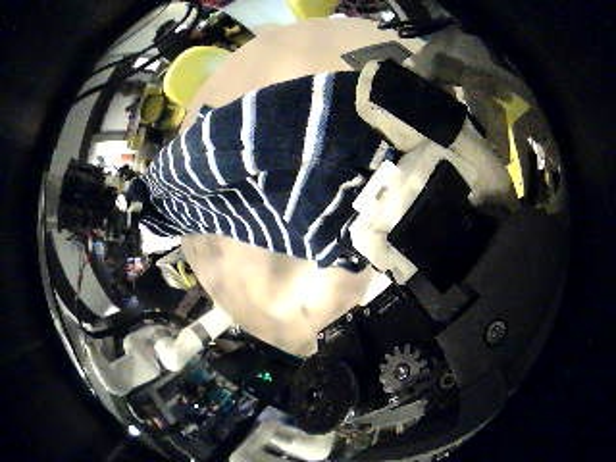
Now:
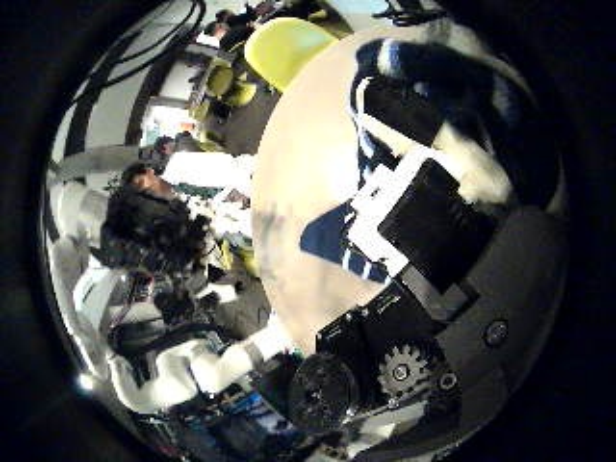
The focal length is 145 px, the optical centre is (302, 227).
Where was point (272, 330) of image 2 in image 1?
[216, 312]
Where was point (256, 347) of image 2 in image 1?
[204, 328]
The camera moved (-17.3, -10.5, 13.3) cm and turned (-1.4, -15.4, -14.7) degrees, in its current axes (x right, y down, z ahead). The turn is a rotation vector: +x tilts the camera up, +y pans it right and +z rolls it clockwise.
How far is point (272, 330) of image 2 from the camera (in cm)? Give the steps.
Match in image 1: (216, 312)
Lens distortion: too large to triangulate
Depth by eye ~ 40.6 cm
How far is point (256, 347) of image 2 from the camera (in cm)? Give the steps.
Match in image 1: (204, 328)
Lens distortion: too large to triangulate
Depth by eye ~ 33.5 cm
